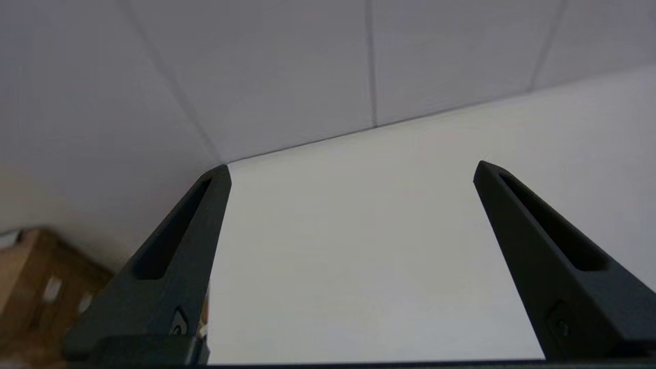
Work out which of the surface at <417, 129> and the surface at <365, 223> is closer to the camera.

Looks like the surface at <365, 223>.

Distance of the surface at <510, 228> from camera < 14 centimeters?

yes

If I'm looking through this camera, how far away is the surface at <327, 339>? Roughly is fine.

55 centimeters from the camera.

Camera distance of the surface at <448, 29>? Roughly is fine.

Close to 64 centimeters.

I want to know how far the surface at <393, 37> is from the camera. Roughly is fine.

About 64 centimeters.

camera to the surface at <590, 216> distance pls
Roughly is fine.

60 centimeters or so.

